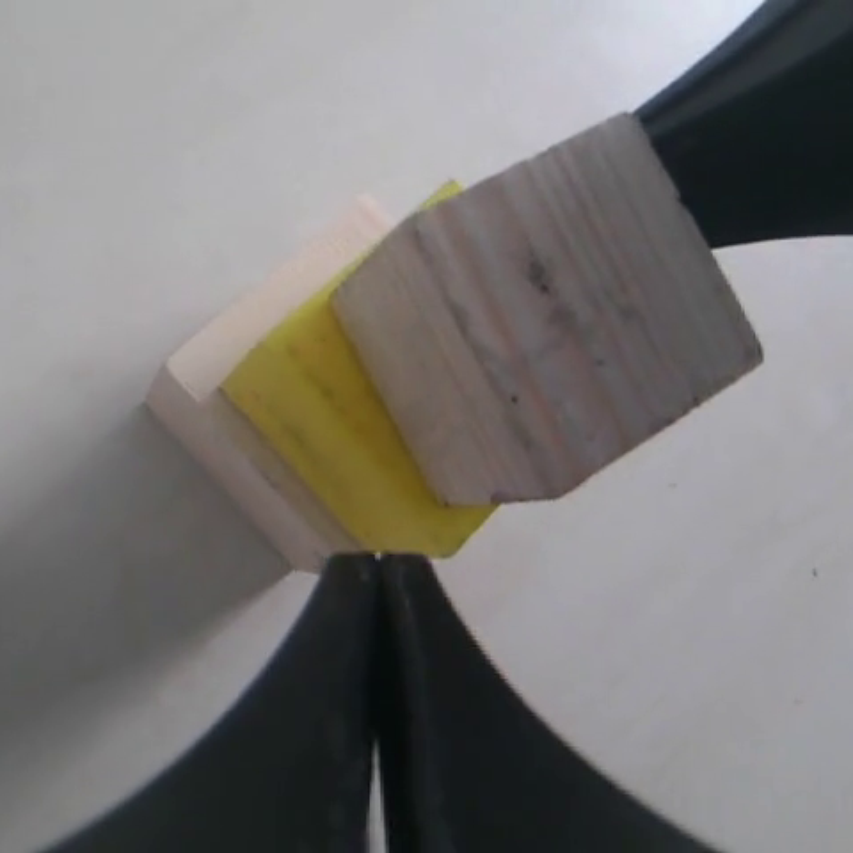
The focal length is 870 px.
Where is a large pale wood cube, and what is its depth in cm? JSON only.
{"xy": [548, 315], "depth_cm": 13.9}
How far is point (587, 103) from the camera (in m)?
0.377
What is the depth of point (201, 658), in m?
0.295
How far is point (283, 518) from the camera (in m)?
0.251
